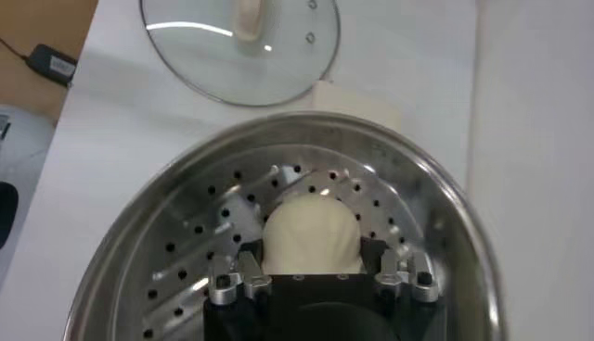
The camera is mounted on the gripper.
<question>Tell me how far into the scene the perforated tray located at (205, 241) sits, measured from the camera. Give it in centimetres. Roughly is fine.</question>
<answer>25 cm</answer>
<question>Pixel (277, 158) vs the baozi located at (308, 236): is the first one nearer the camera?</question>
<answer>No</answer>
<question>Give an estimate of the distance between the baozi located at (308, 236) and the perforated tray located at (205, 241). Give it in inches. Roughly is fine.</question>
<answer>3 in</answer>
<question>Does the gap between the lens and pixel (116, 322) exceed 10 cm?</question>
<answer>Yes</answer>
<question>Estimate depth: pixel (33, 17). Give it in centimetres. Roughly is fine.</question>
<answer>102 cm</answer>
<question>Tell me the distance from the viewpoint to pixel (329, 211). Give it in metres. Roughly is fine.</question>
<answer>0.23 m</answer>
